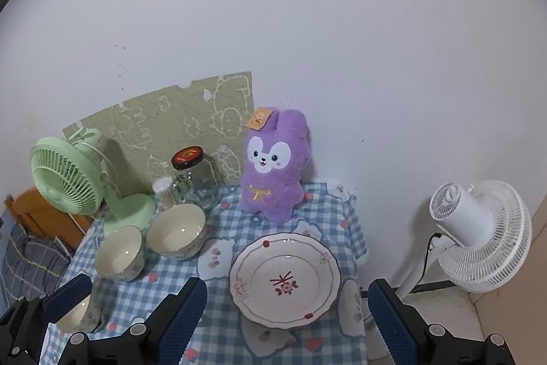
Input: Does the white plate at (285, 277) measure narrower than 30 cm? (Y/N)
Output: Y
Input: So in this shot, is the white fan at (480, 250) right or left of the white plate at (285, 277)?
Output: right
